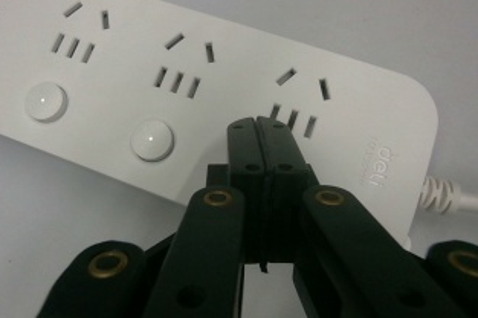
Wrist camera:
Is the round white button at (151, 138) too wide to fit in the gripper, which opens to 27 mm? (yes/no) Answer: No.
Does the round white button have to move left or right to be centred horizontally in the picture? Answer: right
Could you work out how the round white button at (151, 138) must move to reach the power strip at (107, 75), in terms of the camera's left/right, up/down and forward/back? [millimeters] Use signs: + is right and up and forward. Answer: (-18, 23, 6)
